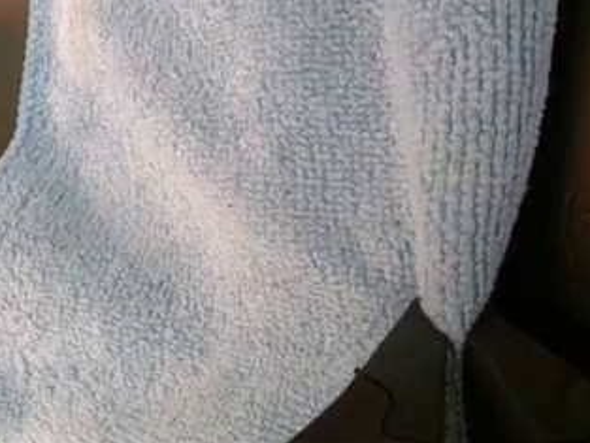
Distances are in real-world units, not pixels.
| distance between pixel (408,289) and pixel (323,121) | 33 mm |
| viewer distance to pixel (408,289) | 102 mm |
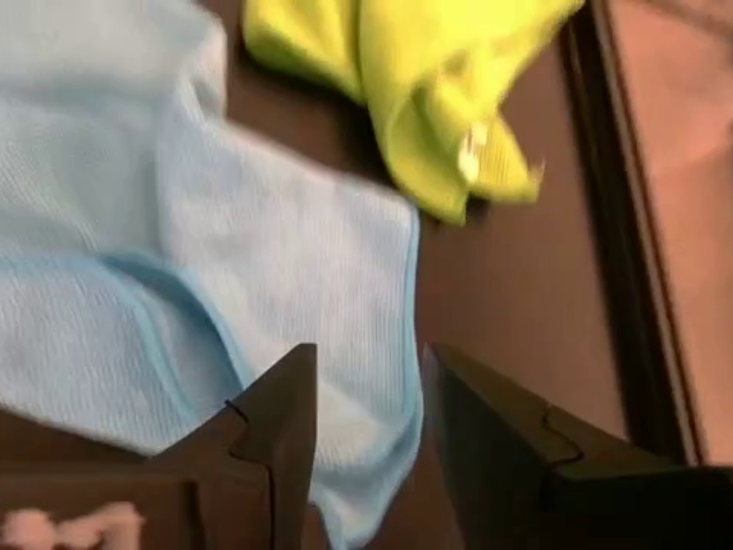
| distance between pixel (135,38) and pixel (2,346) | 128 mm |
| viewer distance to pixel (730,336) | 1821 mm |
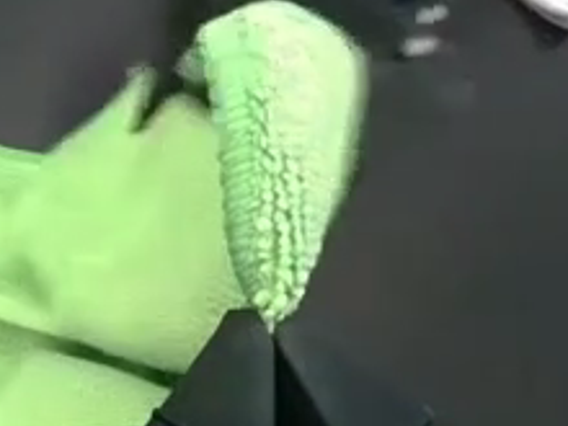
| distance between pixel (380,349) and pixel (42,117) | 202 mm |
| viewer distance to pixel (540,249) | 451 mm |
